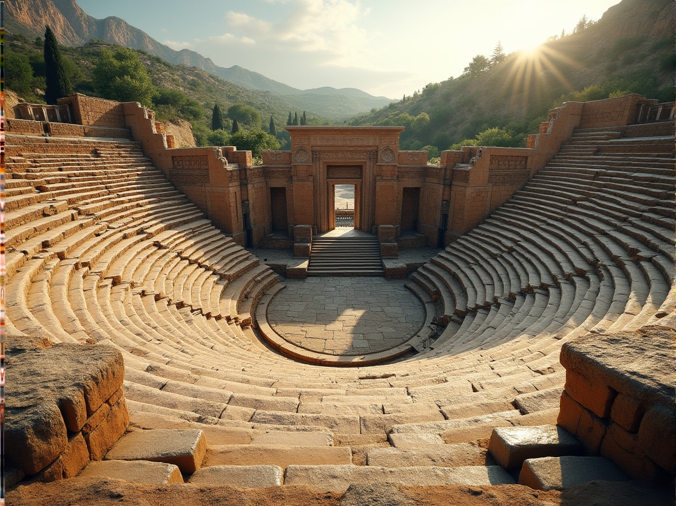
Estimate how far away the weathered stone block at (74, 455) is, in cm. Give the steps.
Edge pixels: (70, 437), (75, 475)
Real span ≈ 30.1 cm
Apparent span = √((75 - 70)² + (475 - 437)²) = 38 px
Focal length ≈ 330 px
Distance from the camera = focal length · real span / apparent span = 330 · 30.1 / 38 = 261.4 cm
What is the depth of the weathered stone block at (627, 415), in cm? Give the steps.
Edge pixels: (634, 397), (623, 428)
Real span ≈ 26.2 cm
Apparent span = √((634 - 623)² + (428 - 397)²) = 33 px
Distance from the camera = focal length · real span / apparent span = 330 · 26.2 / 33 = 262.0 cm
